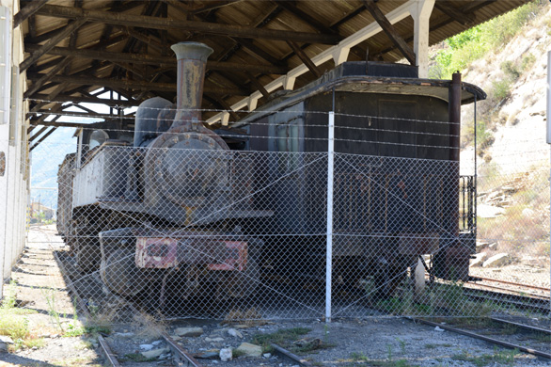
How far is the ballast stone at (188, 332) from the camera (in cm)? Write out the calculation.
Endpoints: (174, 332), (203, 331)
Physical size ≈ 35.6 cm
Size in pixels = √((203 - 174)² + (332 - 331)²) = 29 px
Focal length ≈ 580 px
Depth = focal length · physical size / size in pixels = 580 · 35.6 / 29 = 712.0 cm
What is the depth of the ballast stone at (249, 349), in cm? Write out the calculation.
Endpoints: (237, 347), (262, 353)
Physical size ≈ 27.5 cm
Size in pixels = √((262 - 237)² + (353 - 347)²) = 26 px
Depth = focal length · physical size / size in pixels = 580 · 27.5 / 26 = 613.5 cm
